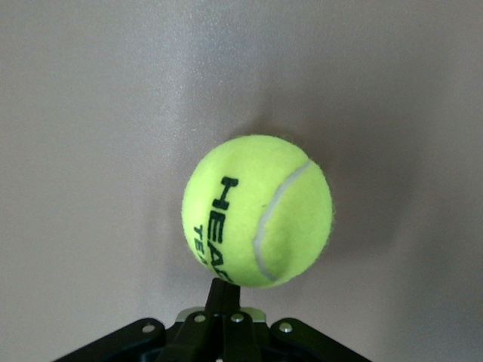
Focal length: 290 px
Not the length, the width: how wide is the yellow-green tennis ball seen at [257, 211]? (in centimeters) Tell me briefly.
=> Approximately 6.3 cm.
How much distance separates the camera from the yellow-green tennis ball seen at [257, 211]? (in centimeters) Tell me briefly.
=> I'd estimate 10.9 cm.
